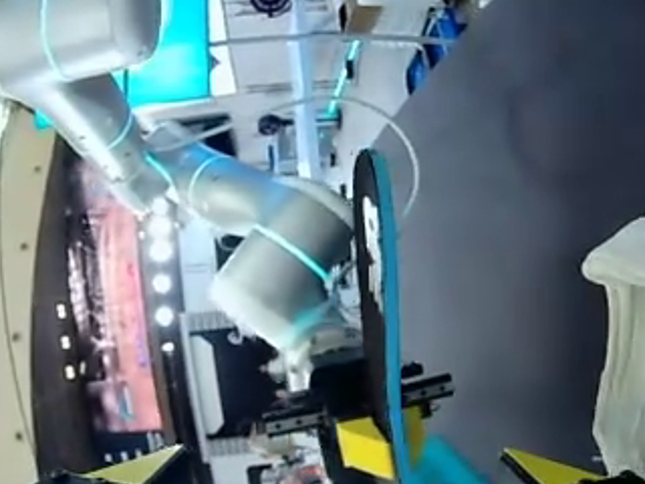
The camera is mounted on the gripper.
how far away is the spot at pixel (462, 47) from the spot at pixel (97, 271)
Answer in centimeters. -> 626 cm.
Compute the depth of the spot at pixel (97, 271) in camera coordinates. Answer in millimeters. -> 5670 mm.
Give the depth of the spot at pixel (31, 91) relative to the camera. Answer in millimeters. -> 348 mm.
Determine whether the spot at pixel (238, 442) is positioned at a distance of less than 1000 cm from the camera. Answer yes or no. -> Yes.
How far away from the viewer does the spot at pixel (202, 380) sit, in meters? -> 5.50 m.
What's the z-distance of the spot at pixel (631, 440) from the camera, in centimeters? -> 18 cm.
